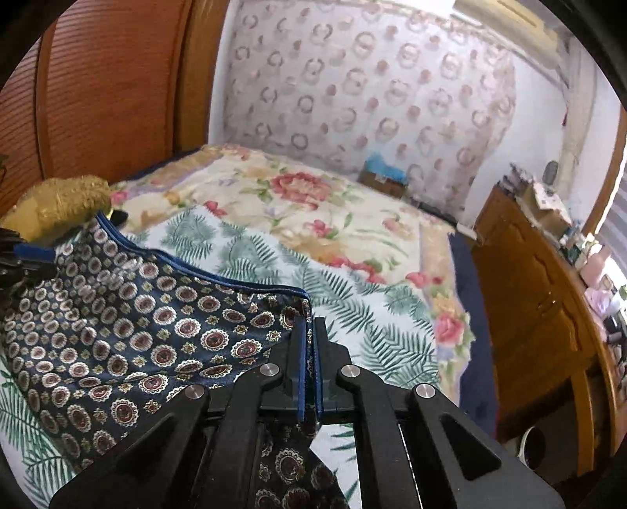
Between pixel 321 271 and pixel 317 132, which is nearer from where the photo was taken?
pixel 321 271

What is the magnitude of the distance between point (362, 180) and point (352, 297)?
4.309 feet

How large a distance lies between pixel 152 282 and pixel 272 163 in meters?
1.11

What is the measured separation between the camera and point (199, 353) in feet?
0.47

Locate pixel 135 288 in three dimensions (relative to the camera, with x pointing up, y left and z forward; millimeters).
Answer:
(-24, 142, 161)

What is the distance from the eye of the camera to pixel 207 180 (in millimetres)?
911

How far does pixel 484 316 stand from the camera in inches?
25.39

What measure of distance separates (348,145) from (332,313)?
5.170 ft

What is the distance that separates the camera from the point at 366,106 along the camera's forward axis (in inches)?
57.79

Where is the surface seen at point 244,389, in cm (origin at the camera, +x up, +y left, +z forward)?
(-4.0, 1.9, 6.4)

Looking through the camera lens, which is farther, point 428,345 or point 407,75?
point 407,75

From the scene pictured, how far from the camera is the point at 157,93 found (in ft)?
2.50

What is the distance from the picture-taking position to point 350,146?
1.68 meters

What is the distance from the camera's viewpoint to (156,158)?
0.97 metres

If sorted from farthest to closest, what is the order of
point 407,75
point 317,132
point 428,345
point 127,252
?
1. point 317,132
2. point 407,75
3. point 428,345
4. point 127,252

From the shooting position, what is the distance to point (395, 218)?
1013 millimetres

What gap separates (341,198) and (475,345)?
2.584 ft
